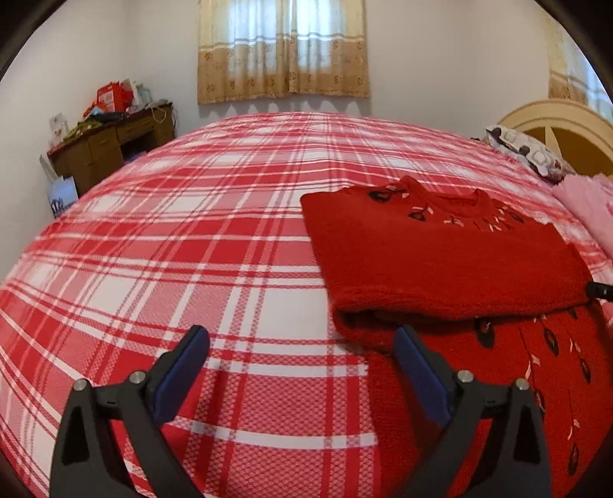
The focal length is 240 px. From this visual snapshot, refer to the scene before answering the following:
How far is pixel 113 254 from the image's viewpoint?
0.198 m

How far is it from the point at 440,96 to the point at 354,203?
7.442ft

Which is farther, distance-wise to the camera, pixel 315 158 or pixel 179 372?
pixel 315 158

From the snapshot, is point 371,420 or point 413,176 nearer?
point 371,420

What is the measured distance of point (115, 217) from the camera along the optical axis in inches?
10.13

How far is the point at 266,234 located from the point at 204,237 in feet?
0.207

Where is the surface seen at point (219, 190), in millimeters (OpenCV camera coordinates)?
(-113, -100, 306)

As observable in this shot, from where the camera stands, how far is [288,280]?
0.177 meters

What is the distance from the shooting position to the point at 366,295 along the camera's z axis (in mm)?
124

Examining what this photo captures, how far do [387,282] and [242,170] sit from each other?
315 millimetres

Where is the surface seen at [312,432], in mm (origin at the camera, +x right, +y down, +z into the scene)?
(7, 86, 95)

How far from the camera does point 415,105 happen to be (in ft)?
5.199

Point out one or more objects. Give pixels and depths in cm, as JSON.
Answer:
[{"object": "plaid bed", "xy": [191, 229], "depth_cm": 23.3}]

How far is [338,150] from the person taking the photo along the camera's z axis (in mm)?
436

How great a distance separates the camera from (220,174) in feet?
1.152

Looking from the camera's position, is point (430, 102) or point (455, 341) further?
point (430, 102)

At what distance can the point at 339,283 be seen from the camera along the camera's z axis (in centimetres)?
14.0

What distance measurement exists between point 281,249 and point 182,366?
5.49 inches
